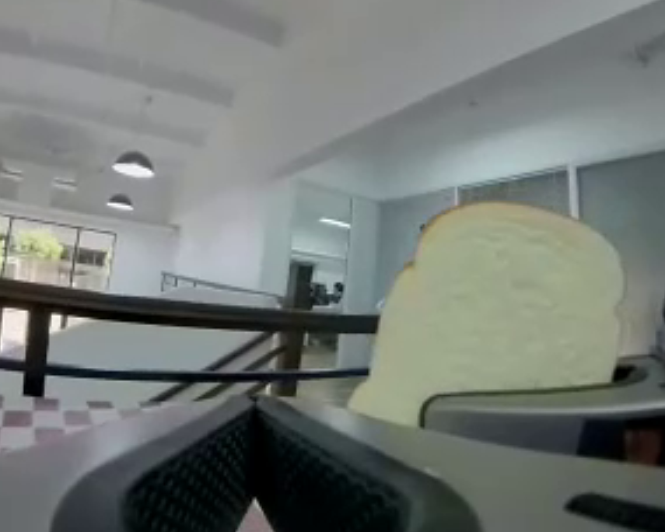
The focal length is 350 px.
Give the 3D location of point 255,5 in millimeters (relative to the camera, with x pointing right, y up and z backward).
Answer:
(-614, 2404, -2687)

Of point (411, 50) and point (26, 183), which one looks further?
point (26, 183)

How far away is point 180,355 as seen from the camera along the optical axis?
7.066ft

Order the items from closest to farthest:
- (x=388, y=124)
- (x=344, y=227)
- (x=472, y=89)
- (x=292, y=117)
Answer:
(x=472, y=89), (x=388, y=124), (x=292, y=117), (x=344, y=227)

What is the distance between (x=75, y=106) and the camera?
3.787 metres

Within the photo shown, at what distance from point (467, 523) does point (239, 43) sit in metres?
3.998

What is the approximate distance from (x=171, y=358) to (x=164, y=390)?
22.0 cm

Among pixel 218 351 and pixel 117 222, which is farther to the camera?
pixel 117 222

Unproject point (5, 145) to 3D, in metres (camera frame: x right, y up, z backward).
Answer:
(-5.500, 2.005, -4.158)

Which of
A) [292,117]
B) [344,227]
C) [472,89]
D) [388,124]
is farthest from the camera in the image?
[344,227]

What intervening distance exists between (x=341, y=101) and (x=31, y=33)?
3596mm

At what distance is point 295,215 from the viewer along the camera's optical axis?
3705 millimetres

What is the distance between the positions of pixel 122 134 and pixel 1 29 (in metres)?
2.338

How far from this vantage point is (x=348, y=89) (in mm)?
2337

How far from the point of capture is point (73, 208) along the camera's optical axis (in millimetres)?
4941

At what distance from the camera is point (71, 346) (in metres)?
1.770

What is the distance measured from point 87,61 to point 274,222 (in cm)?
297.4

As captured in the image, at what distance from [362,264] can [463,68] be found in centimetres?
290.2

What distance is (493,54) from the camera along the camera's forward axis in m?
1.503

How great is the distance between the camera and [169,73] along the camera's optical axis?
355.3 cm

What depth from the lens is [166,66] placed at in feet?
11.268

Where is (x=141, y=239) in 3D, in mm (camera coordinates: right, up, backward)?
(-3255, 425, -5417)

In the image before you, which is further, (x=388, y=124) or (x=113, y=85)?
(x=113, y=85)
